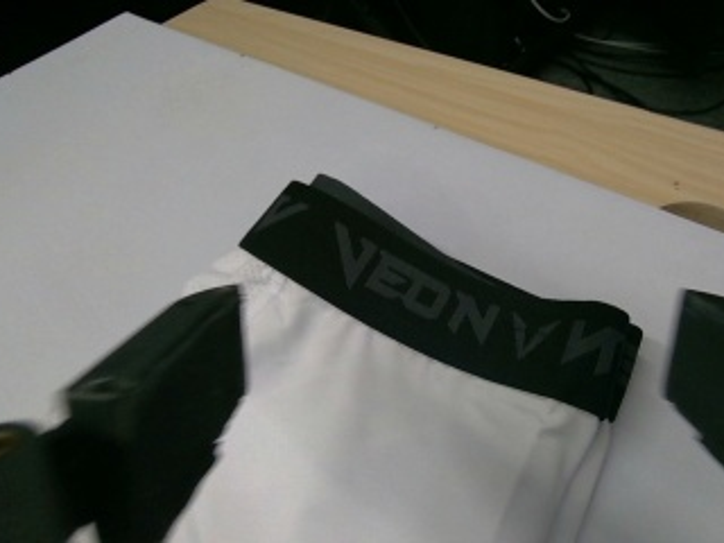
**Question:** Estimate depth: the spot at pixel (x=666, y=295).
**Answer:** approx. 18.1cm

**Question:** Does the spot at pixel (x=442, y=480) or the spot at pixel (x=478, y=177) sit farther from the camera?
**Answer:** the spot at pixel (x=478, y=177)

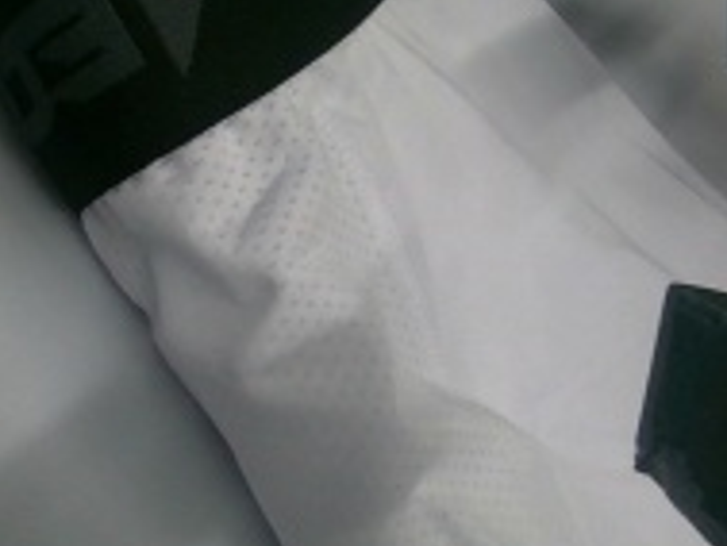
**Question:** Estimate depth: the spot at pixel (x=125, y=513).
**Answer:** approx. 11.6cm

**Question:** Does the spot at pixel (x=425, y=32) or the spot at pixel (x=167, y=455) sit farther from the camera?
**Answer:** the spot at pixel (x=425, y=32)

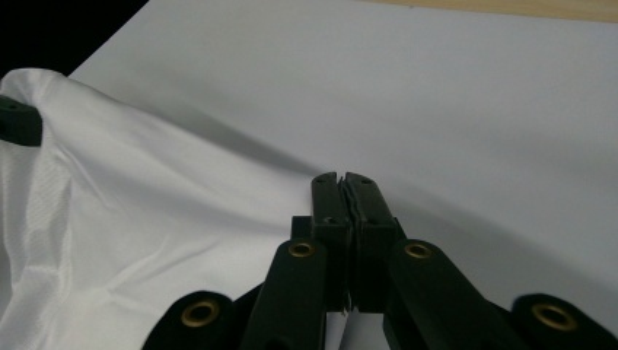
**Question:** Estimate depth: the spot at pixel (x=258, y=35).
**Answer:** approx. 28.9cm

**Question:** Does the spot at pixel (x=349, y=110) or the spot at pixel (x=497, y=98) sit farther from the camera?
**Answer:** the spot at pixel (x=349, y=110)

